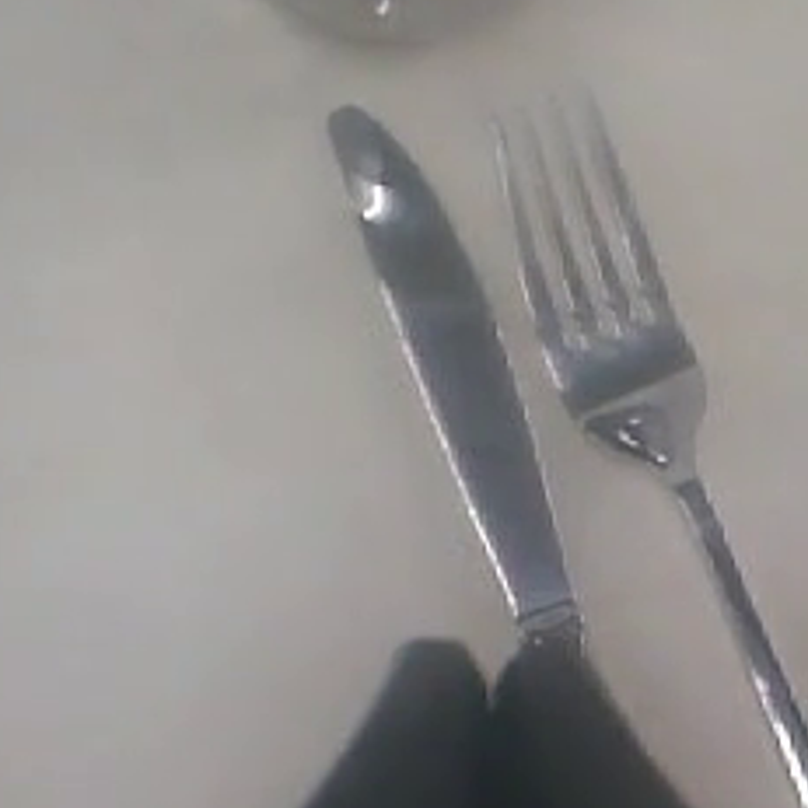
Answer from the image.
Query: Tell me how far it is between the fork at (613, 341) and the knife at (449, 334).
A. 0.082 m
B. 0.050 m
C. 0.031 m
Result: C
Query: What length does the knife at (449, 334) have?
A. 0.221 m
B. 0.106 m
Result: B
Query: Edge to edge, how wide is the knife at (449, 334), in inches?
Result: 0.6 in
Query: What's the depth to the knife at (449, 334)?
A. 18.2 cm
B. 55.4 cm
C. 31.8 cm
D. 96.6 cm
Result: C
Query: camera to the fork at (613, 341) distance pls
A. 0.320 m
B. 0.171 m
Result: A
